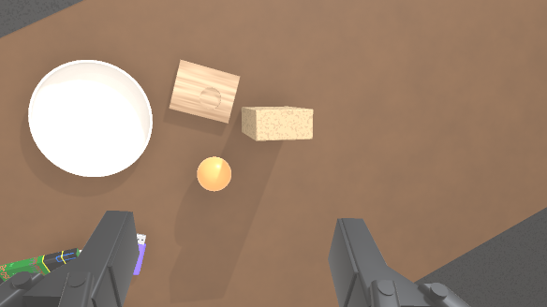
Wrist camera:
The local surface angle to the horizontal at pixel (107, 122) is 0°.
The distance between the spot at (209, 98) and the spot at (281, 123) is 4.6 inches.
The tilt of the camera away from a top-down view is 17°.
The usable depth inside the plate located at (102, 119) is 0.4 inches.
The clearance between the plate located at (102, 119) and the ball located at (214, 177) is 2.7 inches.
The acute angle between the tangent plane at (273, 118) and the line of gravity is 90°.
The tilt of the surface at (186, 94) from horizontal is 0°.
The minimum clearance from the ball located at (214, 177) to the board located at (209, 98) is 1.8 inches.
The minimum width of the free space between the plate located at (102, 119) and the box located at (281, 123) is 4.4 inches.
